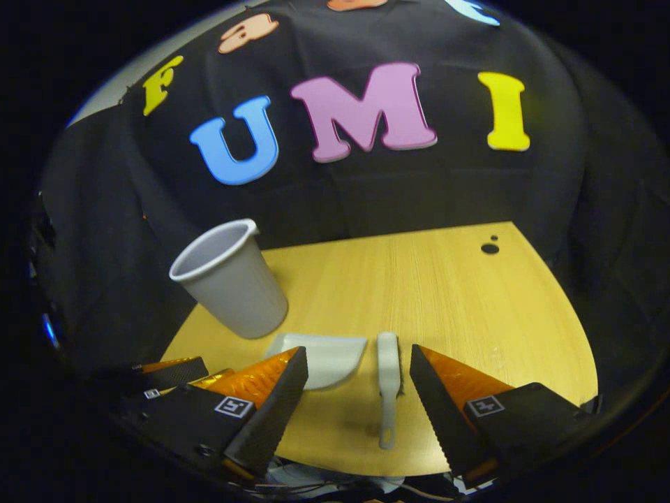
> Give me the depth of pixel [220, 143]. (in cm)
53.0
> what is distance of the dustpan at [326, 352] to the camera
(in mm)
400
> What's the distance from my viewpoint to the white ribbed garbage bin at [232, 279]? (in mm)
373
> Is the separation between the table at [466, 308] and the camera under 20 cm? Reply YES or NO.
NO
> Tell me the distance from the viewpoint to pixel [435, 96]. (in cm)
38.5
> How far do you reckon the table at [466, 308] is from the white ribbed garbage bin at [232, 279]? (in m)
0.465
